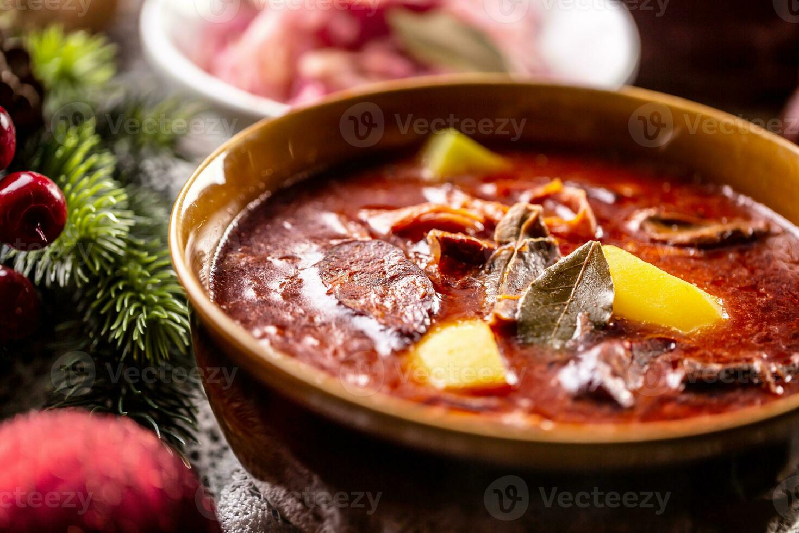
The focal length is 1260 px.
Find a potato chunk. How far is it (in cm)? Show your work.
Pixel: (659, 295)
Endpoints: (603, 250), (721, 320)
Apparent size = √((721 - 603)² + (320 - 250)²) = 137 px
Real size ≈ 3.0 cm
Depth = focal length · real size / apparent size = 1260 · 3.0 / 137 = 27.6 cm
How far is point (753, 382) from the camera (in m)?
0.257
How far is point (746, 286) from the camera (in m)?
0.291
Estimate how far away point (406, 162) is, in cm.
34.7
